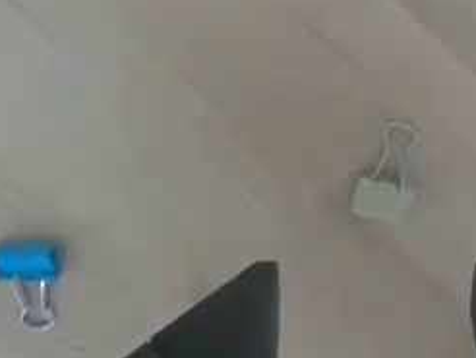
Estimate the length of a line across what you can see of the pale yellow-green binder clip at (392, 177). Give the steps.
True size ≈ 2.5 cm
Edges: (372, 220), (415, 129)
Size in the image = √((415 - 372)² + (220 - 129)²) = 101 px
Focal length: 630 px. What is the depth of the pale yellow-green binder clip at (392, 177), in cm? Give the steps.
Depth = focal length · true size / size in the image = 630 · 2.5 / 101 = 15.6 cm
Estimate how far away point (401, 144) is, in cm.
15.9
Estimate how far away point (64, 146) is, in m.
0.156
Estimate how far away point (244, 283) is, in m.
0.093
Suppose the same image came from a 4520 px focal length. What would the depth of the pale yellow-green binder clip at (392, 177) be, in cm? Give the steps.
Depth = focal length · true size / size in the image = 4520 · 2.5 / 101 = 111.9 cm
